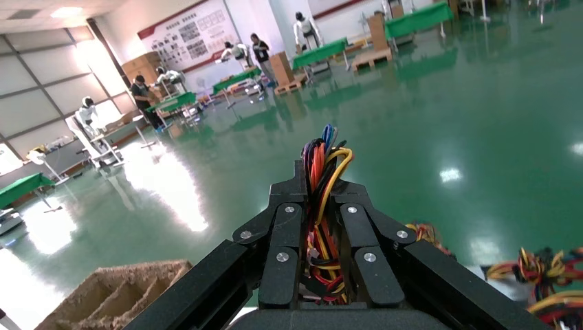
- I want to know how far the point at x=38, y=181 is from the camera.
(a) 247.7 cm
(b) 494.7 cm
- b
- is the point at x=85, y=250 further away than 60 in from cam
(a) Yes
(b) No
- a
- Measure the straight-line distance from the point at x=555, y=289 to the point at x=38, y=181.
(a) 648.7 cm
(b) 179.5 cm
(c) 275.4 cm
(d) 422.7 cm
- a
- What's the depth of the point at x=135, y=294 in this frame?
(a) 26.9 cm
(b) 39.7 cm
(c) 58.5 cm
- c
